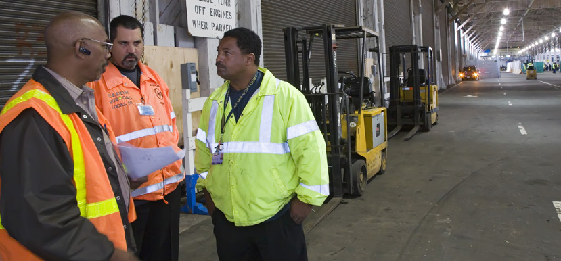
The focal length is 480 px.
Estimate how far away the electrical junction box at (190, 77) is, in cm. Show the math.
Edges: (188, 62), (190, 92)
True size ≈ 37.1 cm
Apparent size = √((190 − 188)² + (92 − 62)²) = 30 px
Distance = focal length × true size ÷ apparent size = 480 × 37.1 ÷ 30 = 593.6 cm
